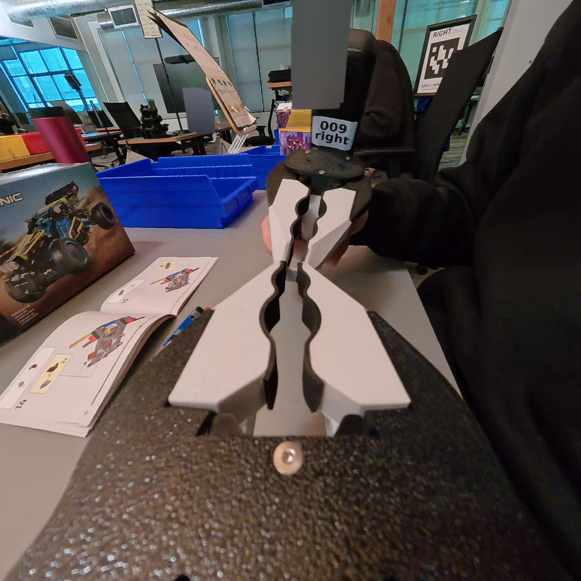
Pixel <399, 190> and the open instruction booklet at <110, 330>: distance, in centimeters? 36
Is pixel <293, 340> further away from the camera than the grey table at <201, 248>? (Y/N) N
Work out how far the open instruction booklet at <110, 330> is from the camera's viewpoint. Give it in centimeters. 24
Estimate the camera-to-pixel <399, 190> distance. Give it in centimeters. 31
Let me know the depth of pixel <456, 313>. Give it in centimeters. 23
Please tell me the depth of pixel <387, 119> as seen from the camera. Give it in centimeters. 92
